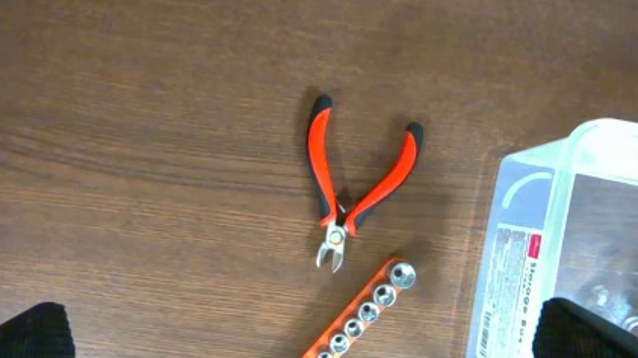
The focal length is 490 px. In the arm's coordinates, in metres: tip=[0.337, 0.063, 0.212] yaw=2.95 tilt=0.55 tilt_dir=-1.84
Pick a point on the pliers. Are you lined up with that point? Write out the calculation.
Pliers: pixel (340, 221)
Spot straight below the gripper: (288, 236)
Error right in the image ≈ 0.034 m
Error up in the image ≈ 0.011 m
Image right, in the arm's axes = (cos(yaw), sin(yaw)) = (cos(2.95), sin(2.95)) = (-0.982, 0.190)
Image up, in the arm's axes = (-sin(yaw), cos(yaw)) = (-0.190, -0.982)
Move = error right × image right + error up × image up = 0.034 × (-0.982, 0.190) + 0.011 × (-0.190, -0.982) = (-0.035, -0.004) m
New position = tip + move = (0.337, 0.063) + (-0.035, -0.004) = (0.302, 0.059) m
Length of the move = √((-0.035)² + (-0.004)²) = 0.035 m
Lined up (within 0.02 m)? 0.035 ≥ 0.02, so no
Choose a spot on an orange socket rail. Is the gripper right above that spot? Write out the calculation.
Orange socket rail: pixel (393, 275)
Spot straight below the gripper: (288, 236)
Error right in the image ≈ 0.067 m
Error up in the image ≈ -0.023 m
Image right, in the arm's axes = (cos(yaw), sin(yaw)) = (cos(2.95), sin(2.95)) = (-0.982, 0.190)
Image up, in the arm's axes = (-sin(yaw), cos(yaw)) = (-0.190, -0.982)
Move = error right × image right + error up × image up = 0.067 × (-0.982, 0.190) + (-0.023) × (-0.190, -0.982) = (-0.061, 0.035) m
New position = tip + move = (0.337, 0.063) + (-0.061, 0.035) = (0.276, 0.098) m
Length of the move = √((-0.061)² + 0.035²) = 0.070 m
Lined up (within 0.02 m)? 0.070 ≥ 0.02, so no
